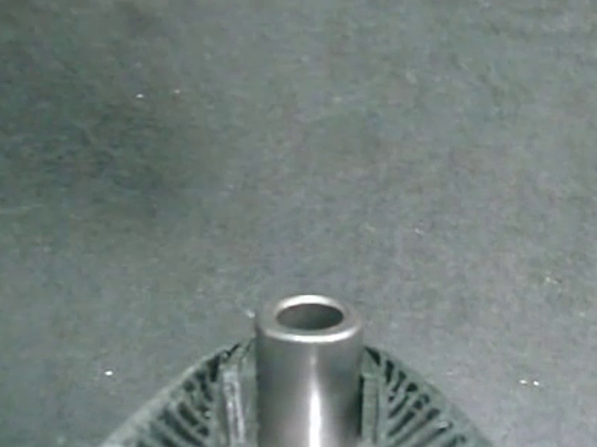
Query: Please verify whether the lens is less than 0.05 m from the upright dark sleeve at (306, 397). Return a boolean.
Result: false
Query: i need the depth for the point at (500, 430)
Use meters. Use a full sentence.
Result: By my estimate, the point at (500, 430) is 0.207 m from the camera.
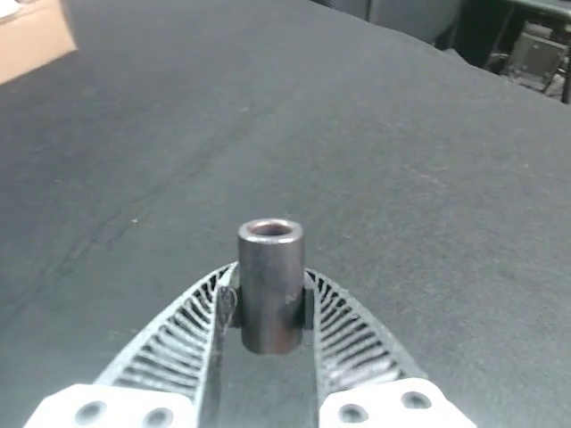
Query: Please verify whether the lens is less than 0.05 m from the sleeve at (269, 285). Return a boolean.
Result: false
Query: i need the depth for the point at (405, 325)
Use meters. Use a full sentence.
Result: By my estimate, the point at (405, 325) is 0.228 m from the camera.
